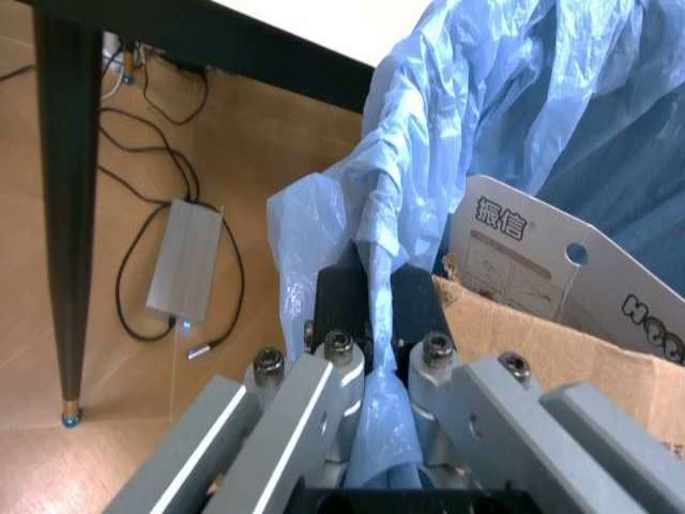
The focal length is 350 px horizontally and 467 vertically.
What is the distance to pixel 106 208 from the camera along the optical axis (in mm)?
880

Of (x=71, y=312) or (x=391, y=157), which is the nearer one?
(x=391, y=157)

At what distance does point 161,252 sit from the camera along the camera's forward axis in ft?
2.822

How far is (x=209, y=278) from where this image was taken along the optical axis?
88.7 cm

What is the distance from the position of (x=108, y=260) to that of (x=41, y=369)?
0.220 meters

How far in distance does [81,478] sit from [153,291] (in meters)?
0.307

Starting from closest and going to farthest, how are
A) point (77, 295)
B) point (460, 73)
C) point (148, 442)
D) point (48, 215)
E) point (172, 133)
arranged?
point (460, 73), point (48, 215), point (77, 295), point (148, 442), point (172, 133)

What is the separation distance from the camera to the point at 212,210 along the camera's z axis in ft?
3.328

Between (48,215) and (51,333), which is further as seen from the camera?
(51,333)

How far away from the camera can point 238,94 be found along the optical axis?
124.2cm

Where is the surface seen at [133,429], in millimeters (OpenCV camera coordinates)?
(-442, 273, 730)

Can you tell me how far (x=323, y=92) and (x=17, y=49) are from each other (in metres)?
1.150

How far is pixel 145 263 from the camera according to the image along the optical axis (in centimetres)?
87.2

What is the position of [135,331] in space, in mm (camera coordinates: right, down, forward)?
(-479, 127, 802)

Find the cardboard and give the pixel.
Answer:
[535, 321]

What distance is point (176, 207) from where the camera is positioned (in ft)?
3.028

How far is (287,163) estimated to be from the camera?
1.223 m

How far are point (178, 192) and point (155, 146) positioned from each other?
5.26 inches
